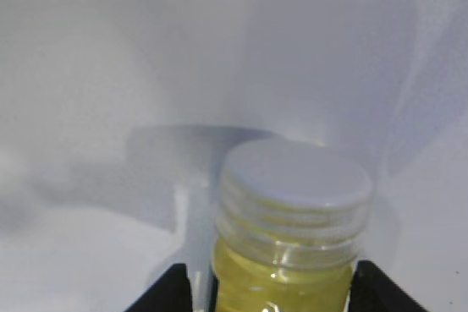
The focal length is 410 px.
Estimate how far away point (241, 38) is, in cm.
12.1
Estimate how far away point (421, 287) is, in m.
0.167
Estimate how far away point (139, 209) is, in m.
0.146
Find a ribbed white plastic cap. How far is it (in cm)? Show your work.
Pixel: (294, 199)
Edge pixels: (219, 190), (366, 219)
Size in pixels = √((366 − 219)² + (219 − 190)²) = 150 px
True size ≈ 5.4 cm
Depth = focal length × true size / size in pixels = 410 × 5.4 / 150 = 14.8 cm
